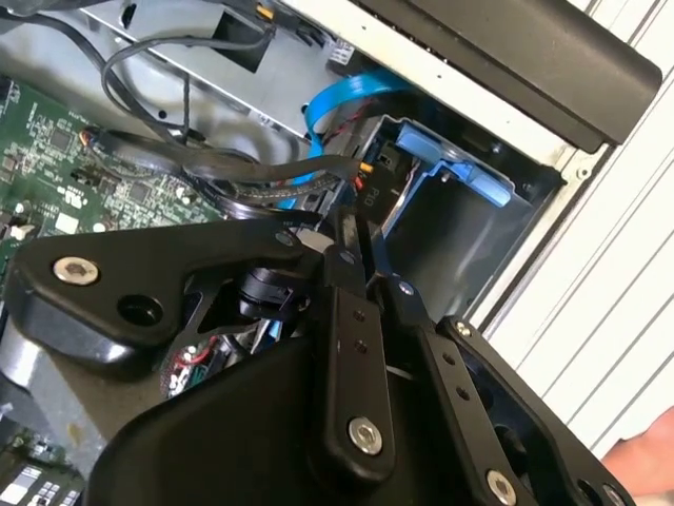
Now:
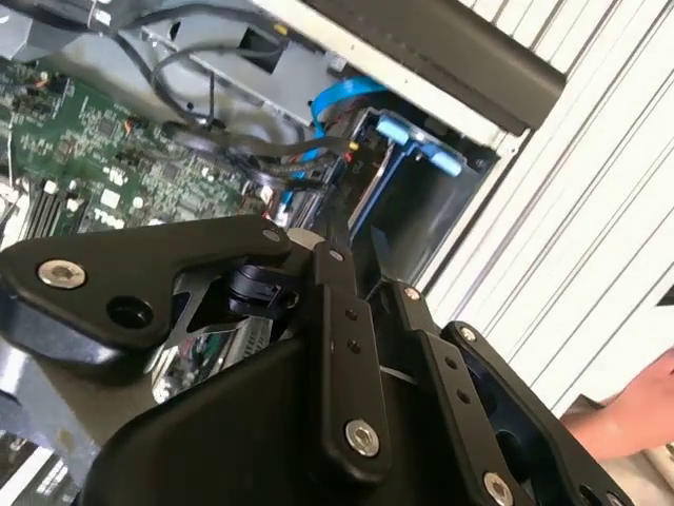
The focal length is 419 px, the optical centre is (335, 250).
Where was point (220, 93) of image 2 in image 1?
[198, 98]
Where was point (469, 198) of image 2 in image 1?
[518, 236]
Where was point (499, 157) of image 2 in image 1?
[565, 182]
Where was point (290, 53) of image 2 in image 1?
[278, 44]
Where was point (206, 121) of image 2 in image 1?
[181, 133]
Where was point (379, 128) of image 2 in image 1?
[401, 143]
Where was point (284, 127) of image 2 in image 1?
[275, 140]
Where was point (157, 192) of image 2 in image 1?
[123, 216]
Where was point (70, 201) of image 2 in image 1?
[14, 229]
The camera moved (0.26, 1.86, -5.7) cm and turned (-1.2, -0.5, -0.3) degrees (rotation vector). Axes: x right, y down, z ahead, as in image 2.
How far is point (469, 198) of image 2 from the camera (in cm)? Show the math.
In image 1: (518, 236)
Lens distortion: small
Without the rotation = (518, 236) rotated by (1.2, 0.5, 0.3) degrees = (523, 228)
Disparity in x = 523 − 469 = 54 px
Pixels from centre = 523 − 335 = 188 px
Depth = (focal length × move right − pixels from centre × move ahead) / disparity = (419 × 0.26 − 188 × (-5.7)) / 54 = (108.94 − (-1071.6)) / 54 = 1180.54 / 54 = 21.9 cm
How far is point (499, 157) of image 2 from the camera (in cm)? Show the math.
In image 1: (565, 182)
Lens distortion: small
Without the rotation = (565, 182) rotated by (1.2, 0.5, 0.3) degrees = (571, 174)
Disparity in x = 571 − 499 = 72 px
Pixels from centre = 571 − 335 = 236 px
Depth = (focal length × move right − pixels from centre × move ahead) / disparity = (419 × 0.26 − 236 × (-5.7)) / 72 = (108.94 − (-1345.2)) / 72 = 1454.14 / 72 = 20.2 cm
